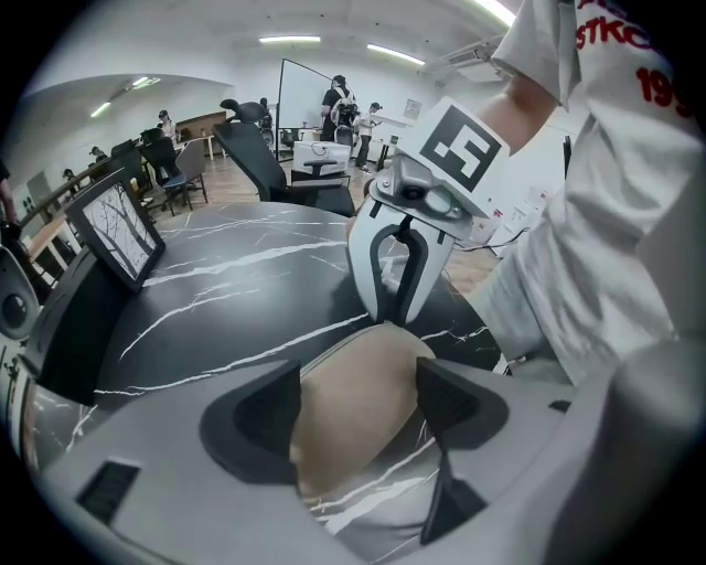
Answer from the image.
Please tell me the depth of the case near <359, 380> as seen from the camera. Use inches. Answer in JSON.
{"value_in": 3.6}
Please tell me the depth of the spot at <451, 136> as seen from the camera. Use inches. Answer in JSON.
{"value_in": 3.5}
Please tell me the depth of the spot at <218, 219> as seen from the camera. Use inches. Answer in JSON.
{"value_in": 10.5}
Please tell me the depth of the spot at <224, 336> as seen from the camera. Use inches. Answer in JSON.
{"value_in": 5.6}
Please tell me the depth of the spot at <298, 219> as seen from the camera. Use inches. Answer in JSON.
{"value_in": 12.1}
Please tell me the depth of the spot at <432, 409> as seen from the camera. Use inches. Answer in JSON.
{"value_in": 2.4}
